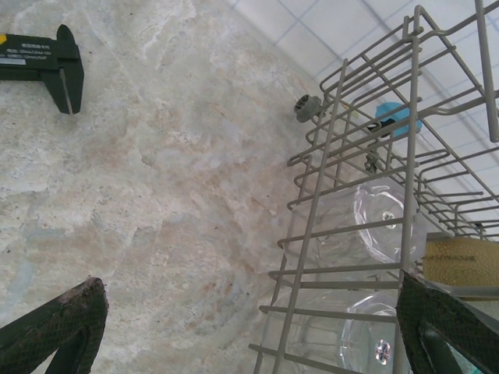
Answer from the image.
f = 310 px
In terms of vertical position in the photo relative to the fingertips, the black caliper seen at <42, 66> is further up.
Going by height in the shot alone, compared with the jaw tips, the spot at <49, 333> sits lower.
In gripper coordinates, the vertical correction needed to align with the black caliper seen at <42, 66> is 5.1 centimeters up.
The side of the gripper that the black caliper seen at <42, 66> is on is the left.
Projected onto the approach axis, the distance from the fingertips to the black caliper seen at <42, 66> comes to 16.5 centimeters.
